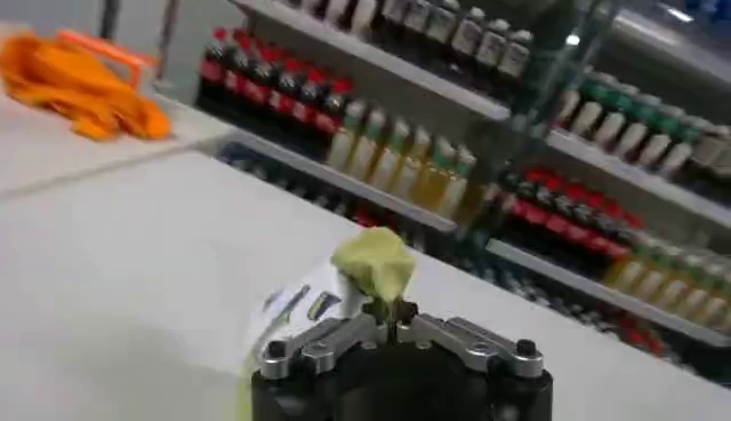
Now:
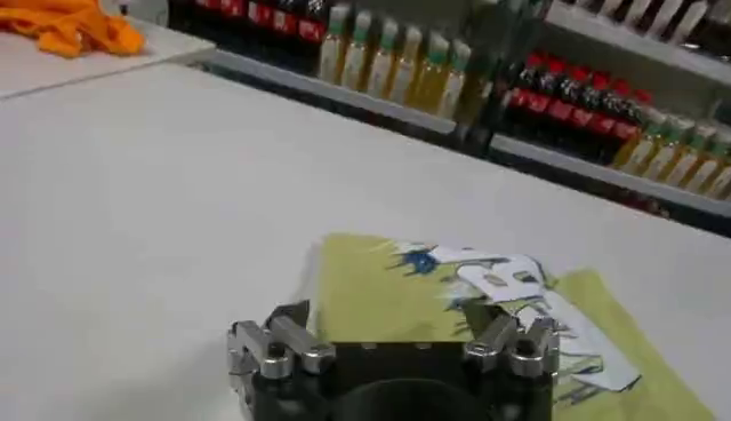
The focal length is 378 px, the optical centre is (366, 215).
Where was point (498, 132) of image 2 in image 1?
[495, 237]
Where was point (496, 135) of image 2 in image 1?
[493, 240]
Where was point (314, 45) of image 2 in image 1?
[328, 136]
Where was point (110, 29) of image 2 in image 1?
[141, 113]
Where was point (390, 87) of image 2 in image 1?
[394, 183]
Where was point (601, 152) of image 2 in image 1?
[592, 268]
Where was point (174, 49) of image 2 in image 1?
[197, 134]
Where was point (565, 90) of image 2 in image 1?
[560, 206]
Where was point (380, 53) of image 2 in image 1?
[389, 151]
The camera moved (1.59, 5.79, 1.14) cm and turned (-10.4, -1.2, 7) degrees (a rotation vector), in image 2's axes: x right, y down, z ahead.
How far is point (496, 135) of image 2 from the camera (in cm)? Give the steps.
Same point in image 1: (493, 240)
Lens distortion: small
Corrected for the turn = (493, 240) rotated by (10.4, 1.2, -7) degrees = (501, 155)
Shift in y = 155 − 135 = 20 px
Pixels from centre = 155 − 215 = -60 px
Depth = (focal length × move down − pixels from centre × move ahead) / shift = (378 × 5.79 − (-60) × 1.14) / 20 = (2188.62 − (-68.4)) / 20 = 2257.02 / 20 = 112.9 cm
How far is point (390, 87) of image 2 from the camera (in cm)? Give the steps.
Same point in image 1: (394, 183)
Lens distortion: small
Corrected for the turn = (394, 183) rotated by (10.4, 1.2, -7) degrees = (394, 108)
Shift in y = 108 − 87 = 21 px
Pixels from centre = 108 − 215 = -107 px
Depth = (focal length × move down − pixels from centre × move ahead) / shift = (378 × 5.79 − (-107) × 1.14) / 21 = (2188.62 − (-121.98)) / 21 = 2310.6 / 21 = 110.0 cm
